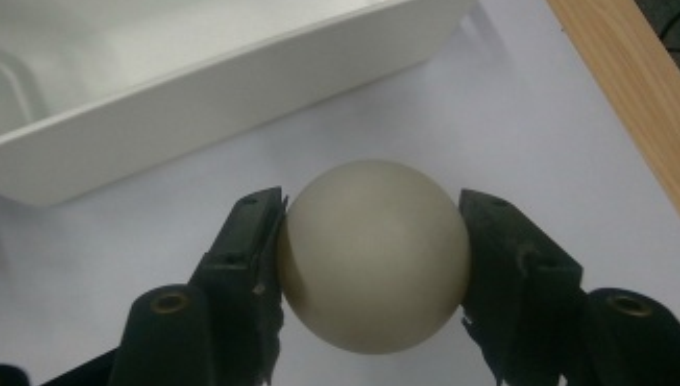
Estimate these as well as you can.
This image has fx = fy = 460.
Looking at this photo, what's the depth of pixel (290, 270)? 88 millimetres.
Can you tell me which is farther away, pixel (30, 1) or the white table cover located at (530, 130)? The white table cover located at (530, 130).
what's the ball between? the two dark gripper fingers
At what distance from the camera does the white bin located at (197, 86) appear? 185 millimetres.
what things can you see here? a pale ball, two dark gripper fingers, a white tray, a white surface and a strip of light wood.
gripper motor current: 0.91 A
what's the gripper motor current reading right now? the gripper motor current is 0.91 A.
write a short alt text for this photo a robot gripper holding a smooth, pale round ball near a white container.
